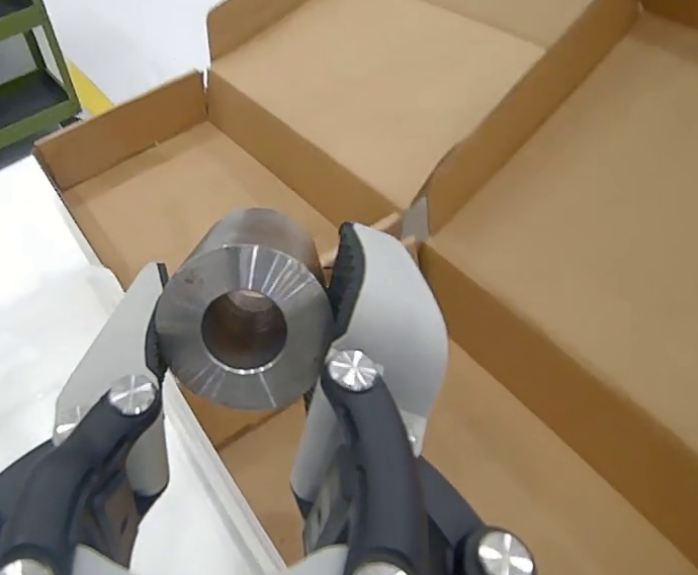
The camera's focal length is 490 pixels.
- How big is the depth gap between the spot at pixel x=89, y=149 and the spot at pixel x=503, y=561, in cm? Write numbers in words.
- Forty centimetres
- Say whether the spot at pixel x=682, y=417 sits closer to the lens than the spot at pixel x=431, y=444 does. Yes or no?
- Yes
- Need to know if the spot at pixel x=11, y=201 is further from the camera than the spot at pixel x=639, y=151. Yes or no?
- Yes
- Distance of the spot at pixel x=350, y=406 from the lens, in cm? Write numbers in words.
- Eight centimetres
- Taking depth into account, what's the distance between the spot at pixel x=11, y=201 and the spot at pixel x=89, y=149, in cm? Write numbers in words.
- Twelve centimetres
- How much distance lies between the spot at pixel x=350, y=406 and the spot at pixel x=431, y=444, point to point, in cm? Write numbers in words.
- Twenty-eight centimetres
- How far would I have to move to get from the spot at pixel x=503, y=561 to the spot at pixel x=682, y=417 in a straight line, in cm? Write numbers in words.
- Twenty-six centimetres
